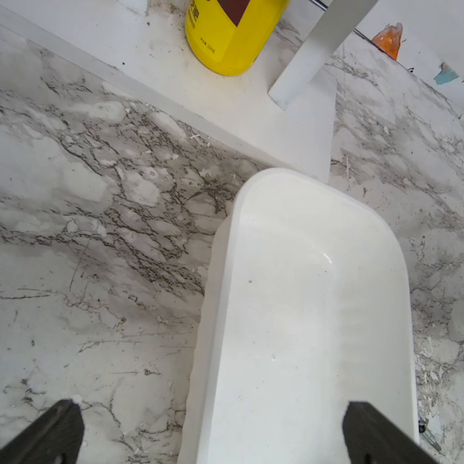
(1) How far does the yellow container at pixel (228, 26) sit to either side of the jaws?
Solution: It comes to 1.4cm right.
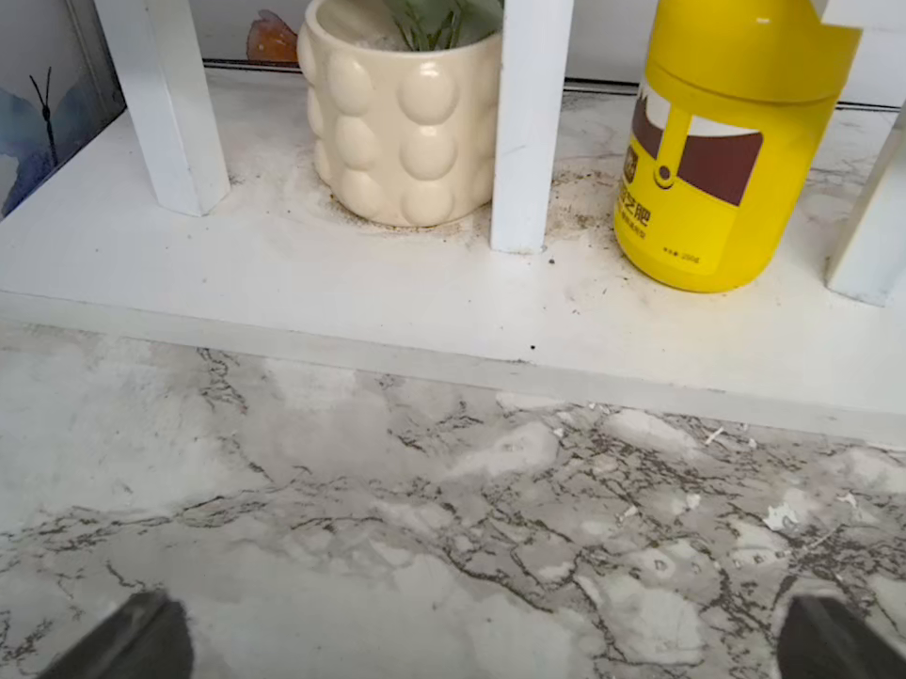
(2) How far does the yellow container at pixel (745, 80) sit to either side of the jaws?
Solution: It comes to 9.1cm right.
